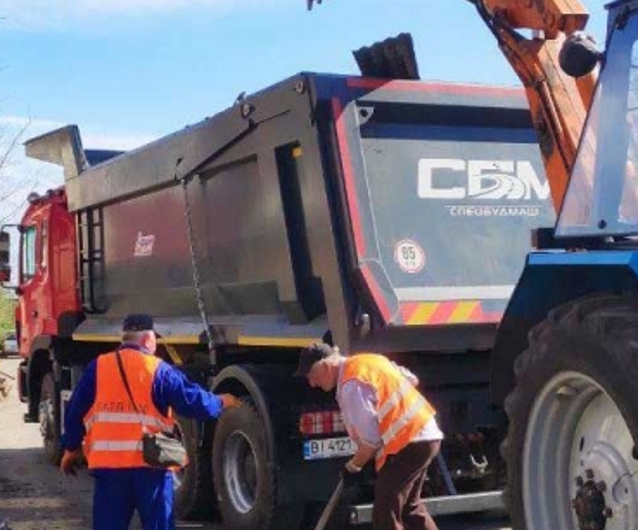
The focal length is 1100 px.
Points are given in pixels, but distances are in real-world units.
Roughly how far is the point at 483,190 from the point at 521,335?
2513mm

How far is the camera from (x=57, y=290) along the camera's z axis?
38.2ft

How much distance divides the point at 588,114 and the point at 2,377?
1894cm

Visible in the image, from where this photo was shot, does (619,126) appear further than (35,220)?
No

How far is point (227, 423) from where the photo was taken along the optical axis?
300 inches

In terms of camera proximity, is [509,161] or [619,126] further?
[509,161]

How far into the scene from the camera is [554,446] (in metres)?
4.16

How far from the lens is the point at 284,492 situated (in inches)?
275

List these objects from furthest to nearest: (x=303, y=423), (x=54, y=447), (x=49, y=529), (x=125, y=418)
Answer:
1. (x=54, y=447)
2. (x=49, y=529)
3. (x=303, y=423)
4. (x=125, y=418)

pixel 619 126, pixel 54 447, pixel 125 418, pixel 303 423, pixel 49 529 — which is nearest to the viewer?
pixel 619 126

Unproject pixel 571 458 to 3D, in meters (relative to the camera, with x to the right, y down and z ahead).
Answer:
(0.93, 0.72, 4.12)

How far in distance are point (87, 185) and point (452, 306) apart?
512 cm

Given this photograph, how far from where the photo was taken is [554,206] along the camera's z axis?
277 inches

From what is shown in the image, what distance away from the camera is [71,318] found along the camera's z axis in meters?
11.4

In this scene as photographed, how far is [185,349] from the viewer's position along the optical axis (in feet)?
28.8

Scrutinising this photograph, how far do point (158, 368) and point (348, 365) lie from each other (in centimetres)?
106

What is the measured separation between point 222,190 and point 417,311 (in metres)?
2.03

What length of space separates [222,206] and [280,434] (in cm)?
186

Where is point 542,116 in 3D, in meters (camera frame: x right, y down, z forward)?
(1.30, -0.87, 6.49)

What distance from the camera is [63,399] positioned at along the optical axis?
452 inches

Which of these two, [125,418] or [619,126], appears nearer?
[619,126]

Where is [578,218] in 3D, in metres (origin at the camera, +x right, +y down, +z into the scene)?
(1.03, -0.19, 4.46)

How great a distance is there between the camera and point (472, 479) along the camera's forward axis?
7.47m
